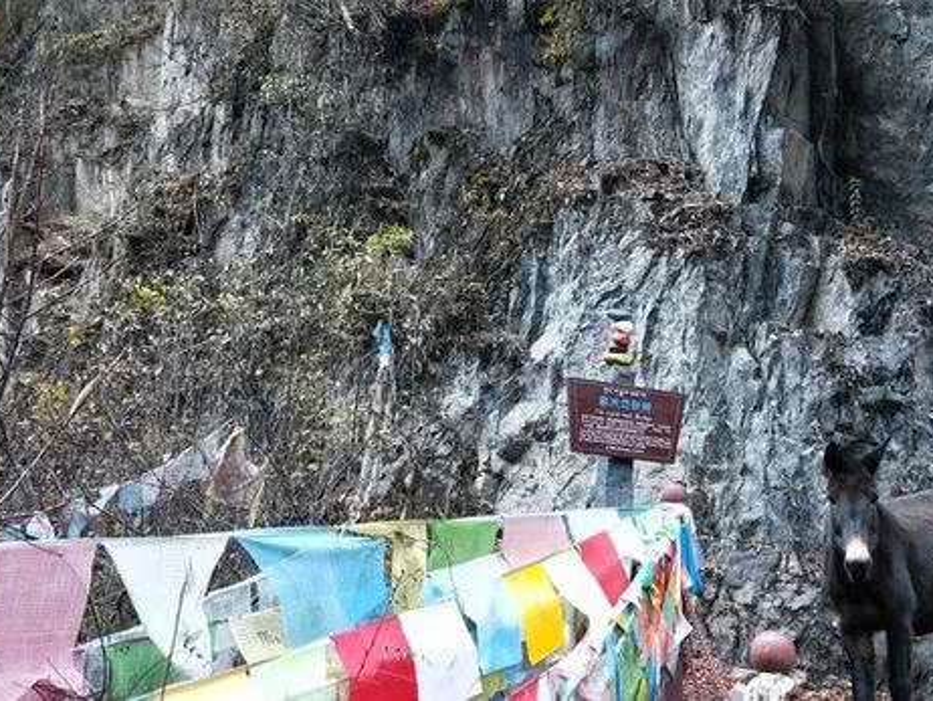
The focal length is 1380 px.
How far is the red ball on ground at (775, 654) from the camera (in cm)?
634.8
